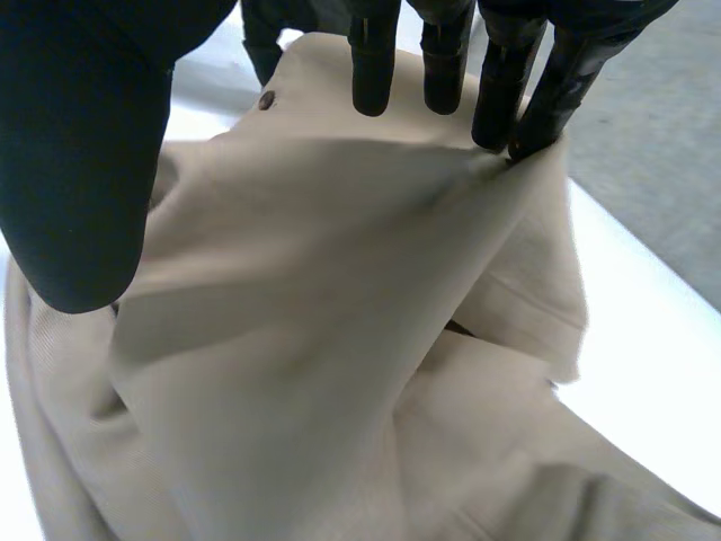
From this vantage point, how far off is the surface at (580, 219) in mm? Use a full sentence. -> Seen from the camera, the surface at (580, 219) lies at a depth of 690 millimetres.
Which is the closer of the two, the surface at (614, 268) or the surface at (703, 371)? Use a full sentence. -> Of the surface at (703, 371) and the surface at (614, 268), the one nearer the lens is the surface at (703, 371).
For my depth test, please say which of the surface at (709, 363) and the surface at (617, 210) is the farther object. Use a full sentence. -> Of the pair the surface at (709, 363) and the surface at (617, 210), the one farther out is the surface at (617, 210).
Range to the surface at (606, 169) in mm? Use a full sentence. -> The range from the camera to the surface at (606, 169) is 734 millimetres.
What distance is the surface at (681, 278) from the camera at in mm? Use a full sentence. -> The distance from the camera to the surface at (681, 278) is 647 millimetres.
